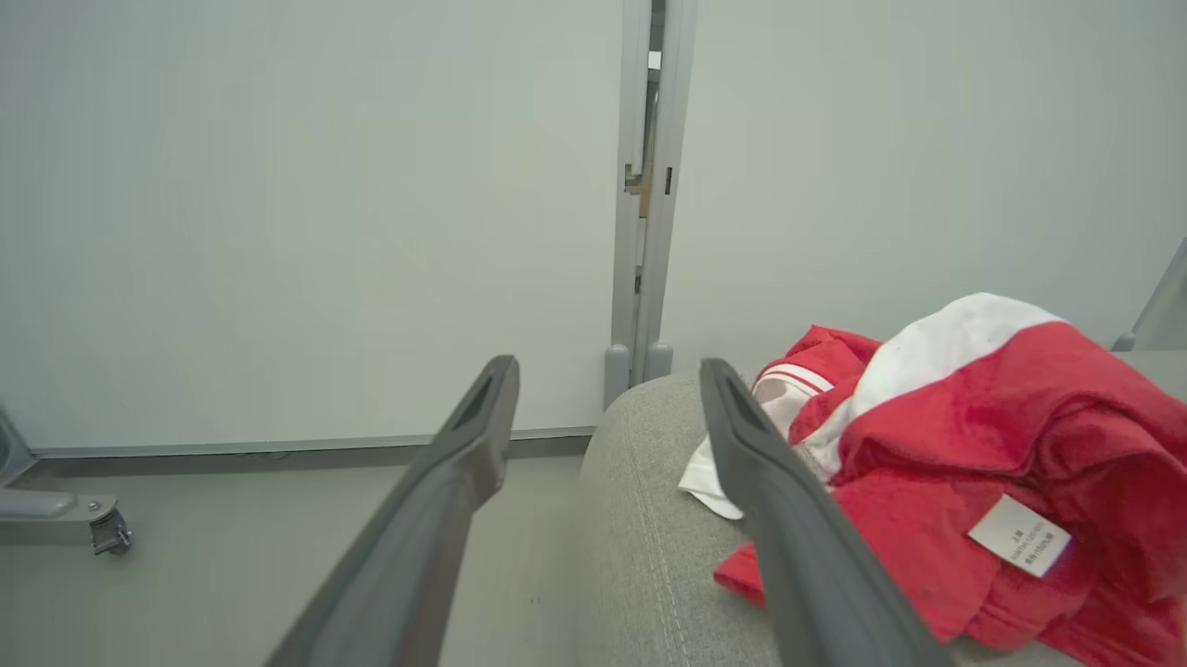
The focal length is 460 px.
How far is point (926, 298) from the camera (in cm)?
73.8
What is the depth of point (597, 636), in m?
0.296
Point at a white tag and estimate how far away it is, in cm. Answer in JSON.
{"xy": [1020, 535], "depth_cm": 18.7}
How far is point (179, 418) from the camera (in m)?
0.683
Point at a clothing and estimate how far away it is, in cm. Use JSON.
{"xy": [973, 444], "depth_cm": 19.4}
